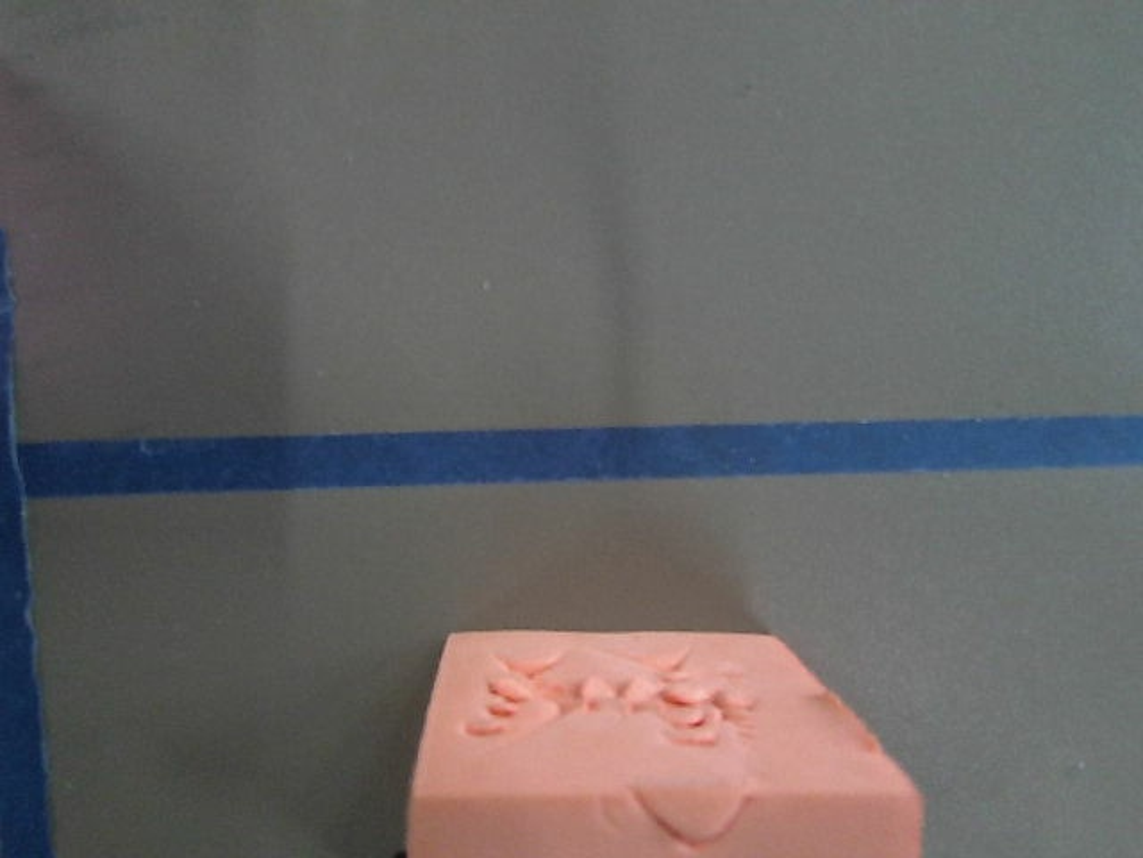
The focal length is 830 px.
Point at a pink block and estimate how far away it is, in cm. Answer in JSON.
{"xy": [640, 742], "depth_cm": 11.1}
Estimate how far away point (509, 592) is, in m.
0.155
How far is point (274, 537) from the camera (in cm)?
15.0
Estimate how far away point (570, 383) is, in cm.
15.3
